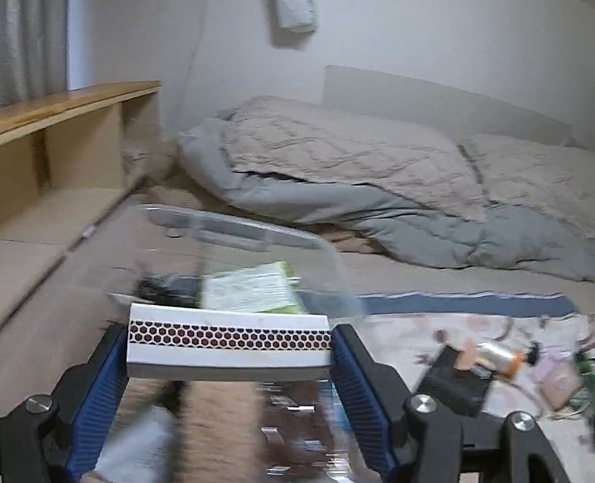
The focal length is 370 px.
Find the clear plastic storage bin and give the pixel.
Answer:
[260, 235]

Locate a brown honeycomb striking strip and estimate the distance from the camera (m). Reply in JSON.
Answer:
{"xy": [229, 343], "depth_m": 0.106}

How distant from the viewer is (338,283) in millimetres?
385

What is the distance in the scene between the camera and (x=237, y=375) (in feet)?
0.35

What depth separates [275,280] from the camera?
0.39 metres

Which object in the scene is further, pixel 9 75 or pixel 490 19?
pixel 490 19

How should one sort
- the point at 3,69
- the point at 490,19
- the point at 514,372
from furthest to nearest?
the point at 490,19
the point at 3,69
the point at 514,372

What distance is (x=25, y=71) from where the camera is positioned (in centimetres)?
71.2

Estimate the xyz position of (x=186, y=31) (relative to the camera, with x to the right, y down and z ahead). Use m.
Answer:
(-0.338, -0.704, 1.028)

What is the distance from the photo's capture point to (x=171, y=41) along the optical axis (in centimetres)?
103.9

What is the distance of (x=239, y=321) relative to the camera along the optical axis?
111 millimetres

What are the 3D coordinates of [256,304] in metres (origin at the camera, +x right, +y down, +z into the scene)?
(-0.038, 0.060, 0.342)

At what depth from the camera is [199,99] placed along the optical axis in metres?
1.14

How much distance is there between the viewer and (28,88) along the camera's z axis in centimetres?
74.7

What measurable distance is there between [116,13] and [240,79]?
509mm

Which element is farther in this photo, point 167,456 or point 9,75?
point 9,75

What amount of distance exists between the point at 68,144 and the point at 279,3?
74.9 cm

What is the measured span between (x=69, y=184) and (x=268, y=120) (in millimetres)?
596

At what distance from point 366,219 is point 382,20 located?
732mm
